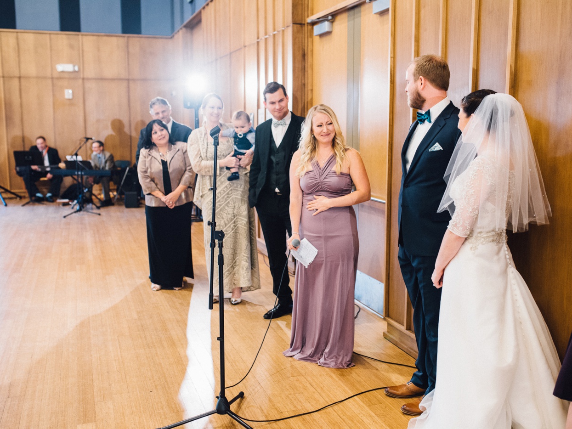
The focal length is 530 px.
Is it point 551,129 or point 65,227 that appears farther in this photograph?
point 65,227

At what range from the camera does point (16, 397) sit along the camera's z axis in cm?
299

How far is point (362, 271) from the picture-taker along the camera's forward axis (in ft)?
15.3

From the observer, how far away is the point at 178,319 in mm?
4272

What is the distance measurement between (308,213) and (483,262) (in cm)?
132

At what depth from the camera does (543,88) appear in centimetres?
241

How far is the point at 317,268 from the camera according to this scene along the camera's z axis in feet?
11.1

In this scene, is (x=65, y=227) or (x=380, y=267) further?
(x=65, y=227)

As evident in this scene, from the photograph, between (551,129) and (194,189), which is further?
(194,189)

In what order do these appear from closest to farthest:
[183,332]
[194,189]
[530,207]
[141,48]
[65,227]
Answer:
[530,207], [183,332], [194,189], [65,227], [141,48]

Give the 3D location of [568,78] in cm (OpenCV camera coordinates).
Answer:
(121, -58, 228)

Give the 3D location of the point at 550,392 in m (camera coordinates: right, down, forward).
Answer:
(1.12, 0.76, 2.26)

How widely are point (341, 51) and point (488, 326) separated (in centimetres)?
321

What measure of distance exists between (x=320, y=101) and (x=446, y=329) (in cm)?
334

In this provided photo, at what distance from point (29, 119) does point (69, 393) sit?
10253mm

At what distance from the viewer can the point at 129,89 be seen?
1221 cm

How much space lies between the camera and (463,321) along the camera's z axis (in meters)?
2.39

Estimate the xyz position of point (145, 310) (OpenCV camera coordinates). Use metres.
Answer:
(-1.18, 0.81, 4.48)

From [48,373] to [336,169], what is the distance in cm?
218

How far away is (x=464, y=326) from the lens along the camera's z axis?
2.38 metres

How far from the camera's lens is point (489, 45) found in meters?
2.74

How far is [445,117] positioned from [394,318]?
1631 mm

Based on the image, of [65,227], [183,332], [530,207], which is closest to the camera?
[530,207]
